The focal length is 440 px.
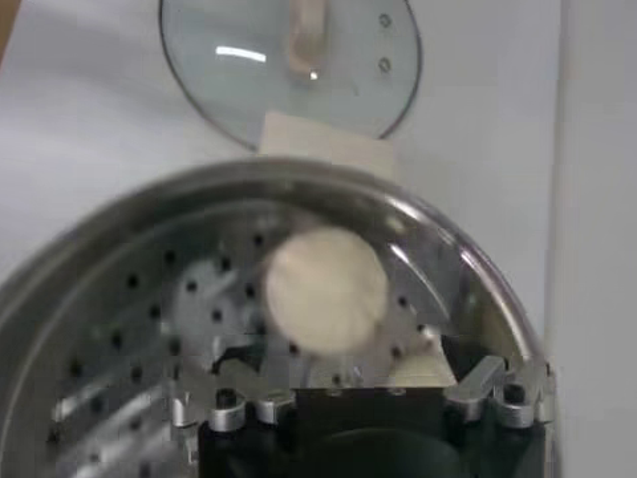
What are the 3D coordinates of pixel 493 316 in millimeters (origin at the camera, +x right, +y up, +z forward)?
(103, -46, 252)

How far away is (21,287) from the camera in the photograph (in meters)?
0.191

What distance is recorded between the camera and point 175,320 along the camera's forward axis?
264 millimetres

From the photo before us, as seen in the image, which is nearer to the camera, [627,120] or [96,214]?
[96,214]

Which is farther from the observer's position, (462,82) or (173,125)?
(462,82)

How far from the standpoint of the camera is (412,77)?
1.656 feet

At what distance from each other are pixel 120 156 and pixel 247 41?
17.6 centimetres

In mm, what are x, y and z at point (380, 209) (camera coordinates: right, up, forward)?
(36, 17, 255)

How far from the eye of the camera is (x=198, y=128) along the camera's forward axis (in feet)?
1.428

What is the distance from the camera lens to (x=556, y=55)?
56.2 centimetres

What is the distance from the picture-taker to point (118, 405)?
0.816ft

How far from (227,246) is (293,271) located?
0.162 feet

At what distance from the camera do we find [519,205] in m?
0.513

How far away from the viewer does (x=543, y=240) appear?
515mm

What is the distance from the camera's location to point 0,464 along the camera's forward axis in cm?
22.3

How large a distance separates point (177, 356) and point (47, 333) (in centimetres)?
6.9

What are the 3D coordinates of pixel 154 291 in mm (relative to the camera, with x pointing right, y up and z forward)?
(-97, -31, 263)

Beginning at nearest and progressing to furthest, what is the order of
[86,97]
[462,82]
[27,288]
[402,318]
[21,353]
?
[27,288]
[21,353]
[402,318]
[86,97]
[462,82]

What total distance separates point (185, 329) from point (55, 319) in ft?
0.226

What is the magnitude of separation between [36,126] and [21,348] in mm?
254

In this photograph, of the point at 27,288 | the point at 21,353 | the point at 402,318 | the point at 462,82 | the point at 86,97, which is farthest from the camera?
the point at 462,82

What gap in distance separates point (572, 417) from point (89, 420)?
1.579 feet

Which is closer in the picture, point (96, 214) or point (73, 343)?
point (96, 214)
